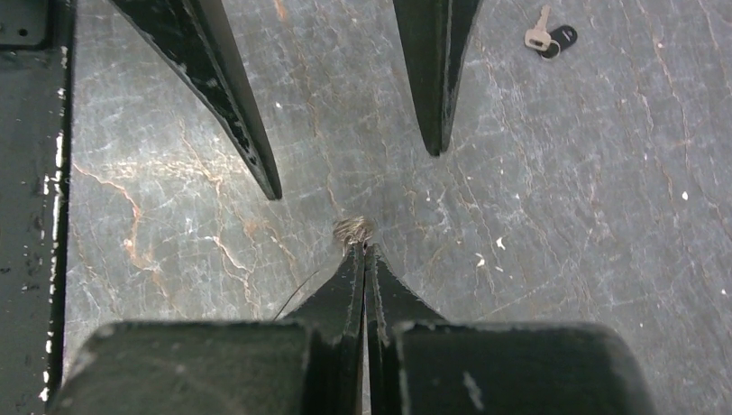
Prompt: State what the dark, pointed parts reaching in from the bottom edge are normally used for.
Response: Gripping and picking up objects

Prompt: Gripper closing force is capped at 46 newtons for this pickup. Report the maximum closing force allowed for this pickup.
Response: 46 newtons

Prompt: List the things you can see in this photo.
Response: There is a silver key with a black oval piece, a small wispy brown tuft, dark tapered gripper parts and a grey cracked surface.

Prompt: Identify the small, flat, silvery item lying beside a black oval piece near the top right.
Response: It is a key.

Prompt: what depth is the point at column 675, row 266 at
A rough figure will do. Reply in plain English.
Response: The image puts the point at column 675, row 266 at a depth of 37 centimetres.

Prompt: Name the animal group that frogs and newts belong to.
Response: Frogs and newts are amphibians.

